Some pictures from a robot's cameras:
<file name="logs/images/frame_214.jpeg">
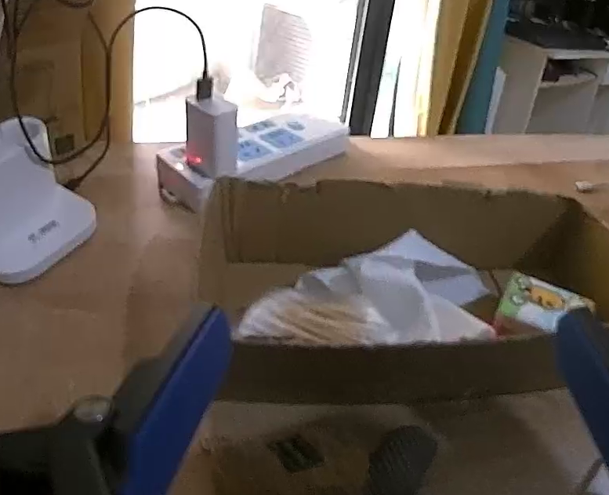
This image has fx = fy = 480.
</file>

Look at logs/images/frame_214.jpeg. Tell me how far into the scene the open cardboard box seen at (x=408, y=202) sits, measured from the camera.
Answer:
30.9cm.
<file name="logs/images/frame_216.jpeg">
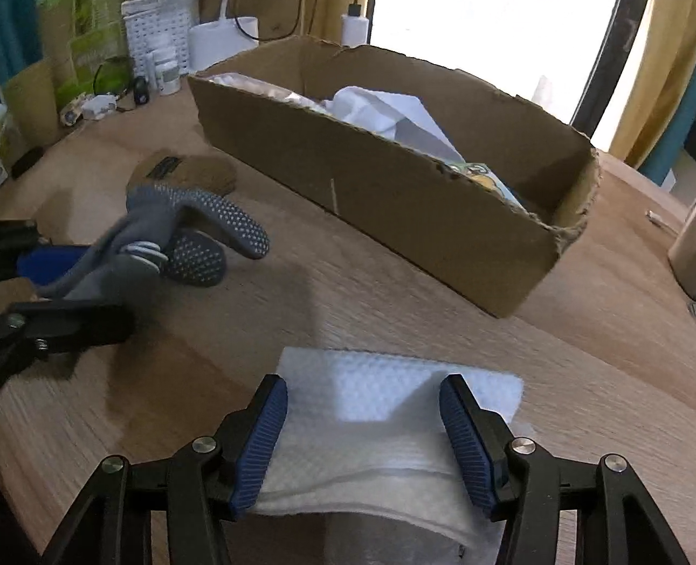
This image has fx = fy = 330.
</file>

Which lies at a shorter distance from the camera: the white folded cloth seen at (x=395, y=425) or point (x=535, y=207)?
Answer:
The white folded cloth seen at (x=395, y=425).
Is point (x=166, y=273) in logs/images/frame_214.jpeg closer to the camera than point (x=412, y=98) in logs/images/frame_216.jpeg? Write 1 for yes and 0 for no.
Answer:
0
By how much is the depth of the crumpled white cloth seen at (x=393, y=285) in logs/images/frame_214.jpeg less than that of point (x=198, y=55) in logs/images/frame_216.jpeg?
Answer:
5.3cm.
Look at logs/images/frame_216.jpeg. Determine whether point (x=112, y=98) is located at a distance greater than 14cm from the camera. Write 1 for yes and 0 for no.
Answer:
1
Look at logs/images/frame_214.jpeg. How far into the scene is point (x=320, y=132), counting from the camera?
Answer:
46.3cm.
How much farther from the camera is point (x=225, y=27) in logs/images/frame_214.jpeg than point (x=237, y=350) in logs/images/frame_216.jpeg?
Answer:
146.8cm.
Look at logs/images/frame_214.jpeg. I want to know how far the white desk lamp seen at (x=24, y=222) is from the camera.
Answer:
32.0cm.
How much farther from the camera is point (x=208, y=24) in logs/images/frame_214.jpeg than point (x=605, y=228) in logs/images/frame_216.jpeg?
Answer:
134.6cm.
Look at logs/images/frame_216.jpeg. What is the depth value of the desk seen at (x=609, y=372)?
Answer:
13.6cm.
